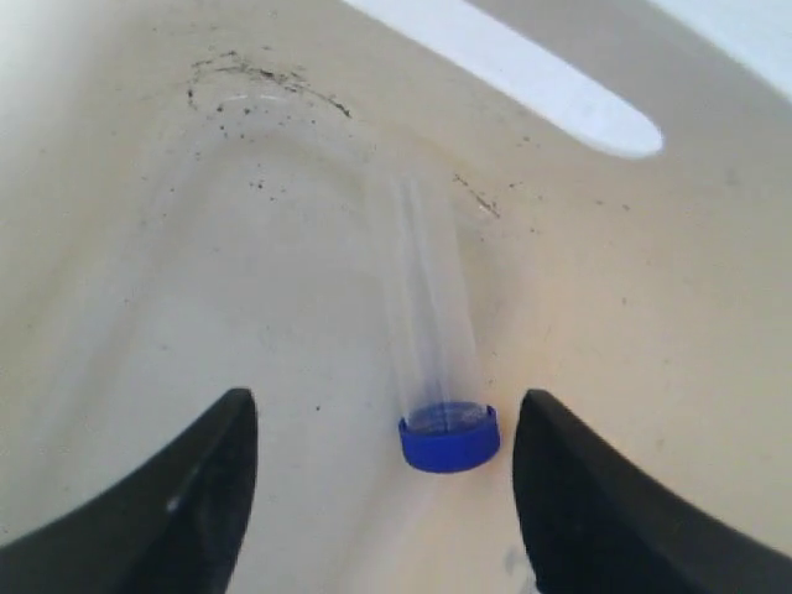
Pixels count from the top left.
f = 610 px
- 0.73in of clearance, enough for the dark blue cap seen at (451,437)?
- nope
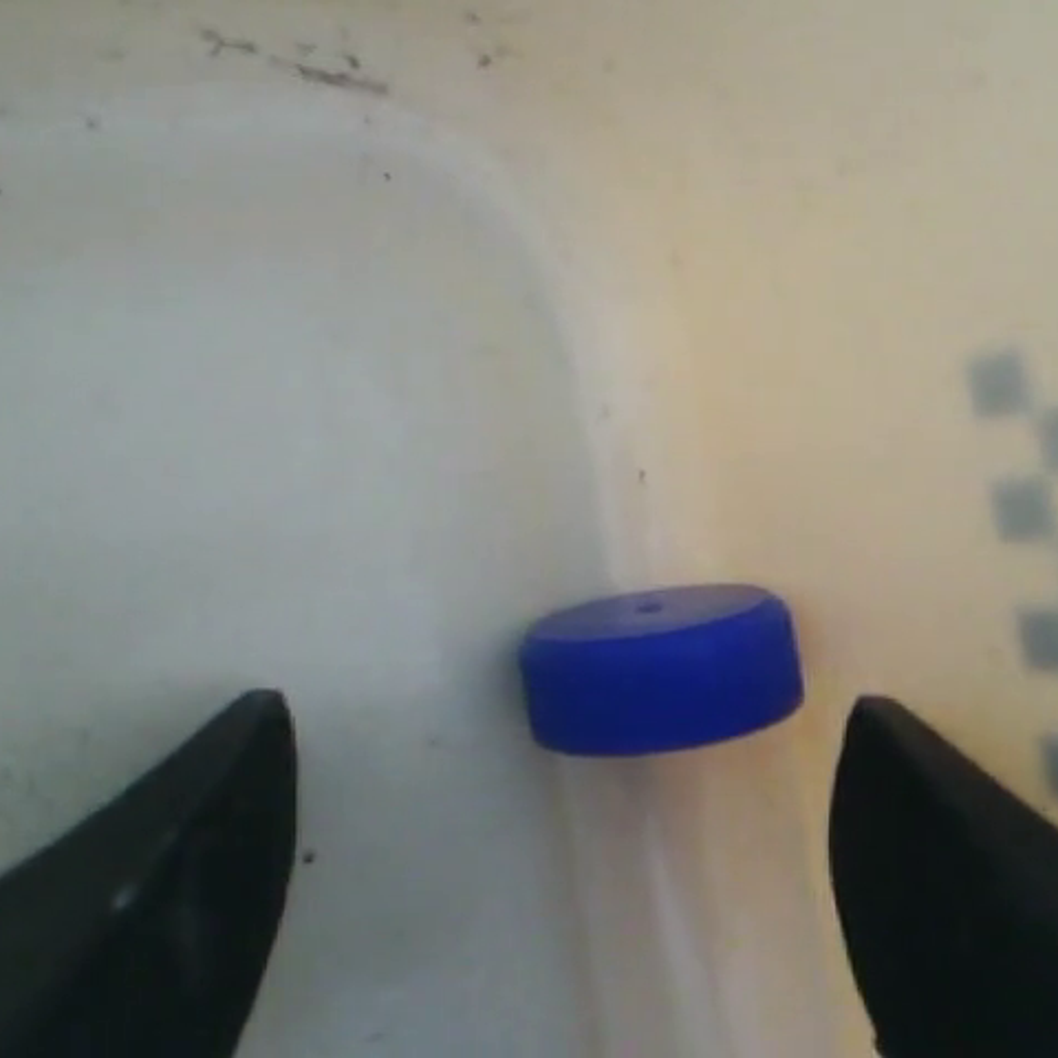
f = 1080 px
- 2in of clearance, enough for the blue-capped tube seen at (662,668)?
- yep
